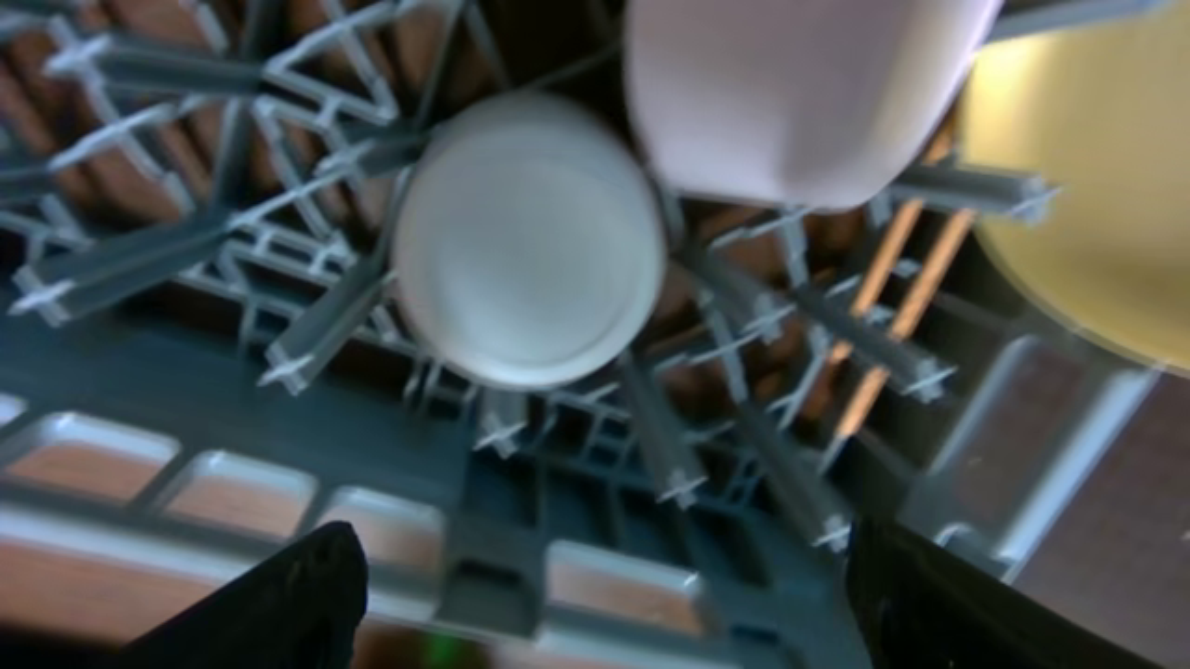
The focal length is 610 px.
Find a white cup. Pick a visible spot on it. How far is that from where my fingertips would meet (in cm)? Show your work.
Where the fingertips would meet: pixel (593, 549), depth: about 9.5 cm
White cup: pixel (530, 240), depth: about 12.3 cm
Forward = object depth - fingertip depth = 12.3 - 9.5 = 2.8 cm
Right of the fingertips: about -1.3 cm
Down from the fingertips: about -5.3 cm
Total distance = sqrt(forward^2 + right^2 + down^2) = sqrt(2.8^2 + (-1.3)^2 + (-5.3)^2) = 6.1 cm
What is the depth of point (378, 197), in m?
0.212
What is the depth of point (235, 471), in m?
0.180
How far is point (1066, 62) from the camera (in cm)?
19.2
